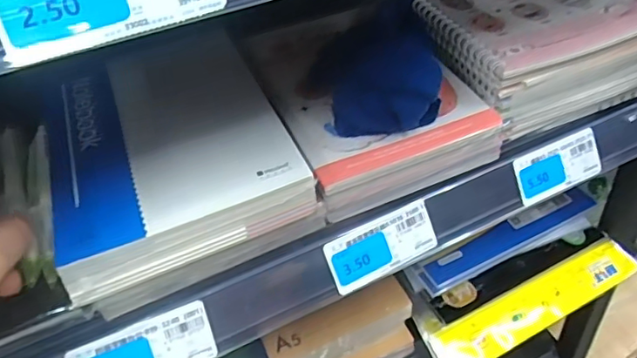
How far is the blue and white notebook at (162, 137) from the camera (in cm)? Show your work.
Endpoints: (54, 249), (310, 169)
Physical size ≈ 18.7 cm
Size in the image = sqrt((310 - 54)^2 + (249 - 169)^2) = 268 px
Focal length ≈ 550 px
Depth = focal length * physical size / size in the image = 550 * 18.7 / 268 = 38.4 cm
